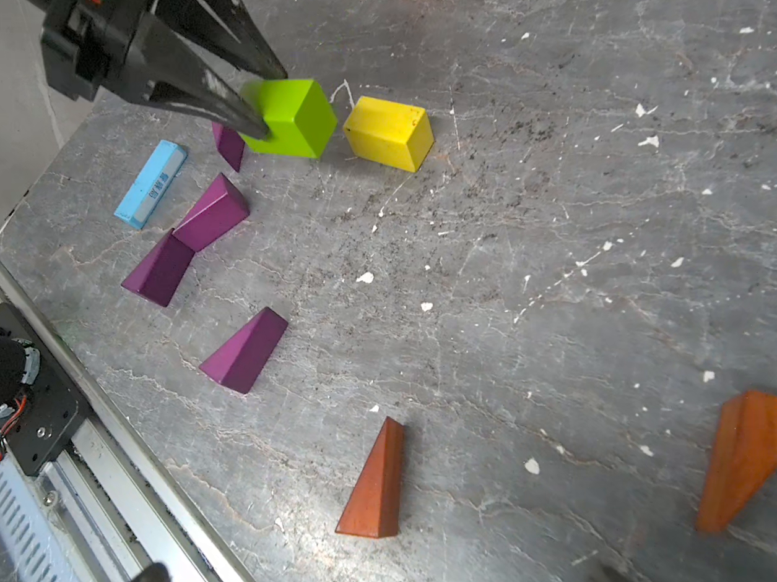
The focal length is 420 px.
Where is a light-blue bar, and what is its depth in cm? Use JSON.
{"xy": [152, 183], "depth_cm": 40.1}
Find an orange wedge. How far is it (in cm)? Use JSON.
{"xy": [751, 455], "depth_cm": 17.1}
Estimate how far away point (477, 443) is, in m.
0.239
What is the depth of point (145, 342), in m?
0.354
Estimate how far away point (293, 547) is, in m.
0.255
